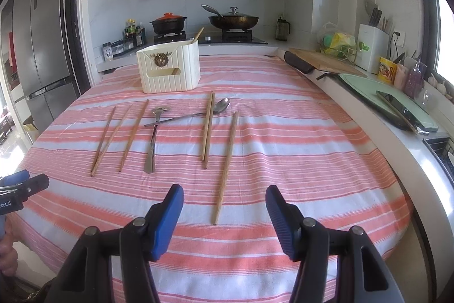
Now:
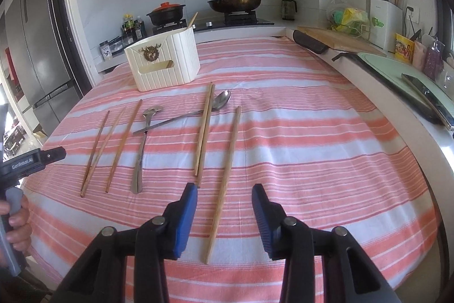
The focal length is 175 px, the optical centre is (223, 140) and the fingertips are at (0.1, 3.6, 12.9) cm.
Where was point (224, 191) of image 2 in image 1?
[226, 172]
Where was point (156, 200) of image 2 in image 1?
[168, 177]
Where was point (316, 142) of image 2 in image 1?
[298, 141]
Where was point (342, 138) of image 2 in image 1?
[320, 139]
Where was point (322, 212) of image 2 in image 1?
[304, 189]
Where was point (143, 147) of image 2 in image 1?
[154, 137]
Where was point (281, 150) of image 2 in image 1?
[270, 145]
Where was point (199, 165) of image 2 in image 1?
[205, 153]
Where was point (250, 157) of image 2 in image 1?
[246, 149]
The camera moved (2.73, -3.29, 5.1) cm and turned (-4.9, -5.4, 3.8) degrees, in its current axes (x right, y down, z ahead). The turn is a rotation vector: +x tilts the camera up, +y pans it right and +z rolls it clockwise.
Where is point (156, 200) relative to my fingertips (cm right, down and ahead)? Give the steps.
Same point in image 1: (168, 177)
Lens distortion: too large to triangulate
Depth ≈ 17.8 cm
Right of the camera ≈ -7.6 cm
Down from the camera ≈ 6.6 cm
From the fingertips = (right, down, depth) - fingertips = (-7.6, 6.6, 17.8) - (0.1, 3.6, 12.9) = (-7.7, 3.0, 4.9) cm
Would closing now pinch that exact spot? no
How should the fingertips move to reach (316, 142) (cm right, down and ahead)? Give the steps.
Same point in image 1: (298, 141)
Lens distortion: large, but it mostly cancels out here
Without the rotation = (298, 141) rotated by (4.9, 5.4, -3.8) degrees = (318, 120)
Disparity in y = 120 - 142 = -22 px
Pixels from centre = 120 - 140 = -20 px
Depth = (focal length × move down - pixels from centre × move ahead) / disparity = (175 × (-3.29) - (-20) × 5.1) / (-22) = (-575.75 - (-102)) / (-22) = -473.75 / (-22) = 21.5 cm
Right of the camera ≈ 12.7 cm
Down from the camera ≈ 0.2 cm
From the fingertips = (right, down, depth) - fingertips = (12.7, 0.2, 21.5) - (0.1, 3.6, 12.9) = (12.6, -3.4, 8.6) cm
Would closing now pinch that exact spot? no
